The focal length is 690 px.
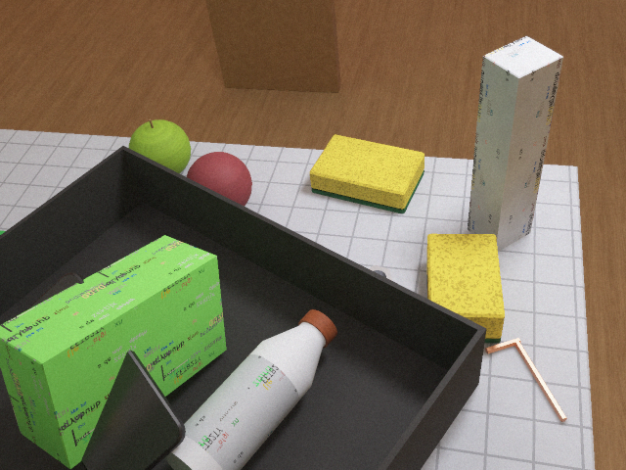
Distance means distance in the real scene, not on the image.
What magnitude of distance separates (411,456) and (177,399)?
0.20 meters

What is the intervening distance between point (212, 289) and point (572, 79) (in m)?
1.61

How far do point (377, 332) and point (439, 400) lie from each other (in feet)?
0.42

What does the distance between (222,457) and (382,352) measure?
166 millimetres

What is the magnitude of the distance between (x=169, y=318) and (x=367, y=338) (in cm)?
17.1

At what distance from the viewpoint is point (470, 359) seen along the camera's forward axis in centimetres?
49.6

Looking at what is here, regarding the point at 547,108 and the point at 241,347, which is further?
the point at 241,347

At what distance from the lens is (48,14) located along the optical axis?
244.6 centimetres

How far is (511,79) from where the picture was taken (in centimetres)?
51.3

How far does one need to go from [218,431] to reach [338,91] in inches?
61.48

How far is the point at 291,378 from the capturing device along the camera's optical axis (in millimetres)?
514

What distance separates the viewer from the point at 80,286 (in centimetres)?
50.6

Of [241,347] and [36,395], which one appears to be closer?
[36,395]

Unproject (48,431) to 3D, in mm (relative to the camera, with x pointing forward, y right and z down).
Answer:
(470, -180, 133)

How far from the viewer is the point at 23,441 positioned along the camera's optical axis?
1.811 feet

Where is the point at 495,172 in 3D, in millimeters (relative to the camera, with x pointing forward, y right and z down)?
(583, 154, -52)

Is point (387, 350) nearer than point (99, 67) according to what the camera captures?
Yes

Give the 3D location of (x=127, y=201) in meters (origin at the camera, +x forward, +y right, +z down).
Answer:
(0.718, -0.193, -0.035)

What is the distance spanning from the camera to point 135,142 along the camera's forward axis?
72.5cm

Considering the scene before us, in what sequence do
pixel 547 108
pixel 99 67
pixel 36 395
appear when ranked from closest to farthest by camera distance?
pixel 36 395 < pixel 547 108 < pixel 99 67

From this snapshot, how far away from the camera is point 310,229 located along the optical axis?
2.256 ft

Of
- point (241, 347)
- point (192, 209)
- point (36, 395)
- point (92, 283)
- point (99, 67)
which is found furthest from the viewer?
point (99, 67)

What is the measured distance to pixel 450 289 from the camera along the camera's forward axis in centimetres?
57.1
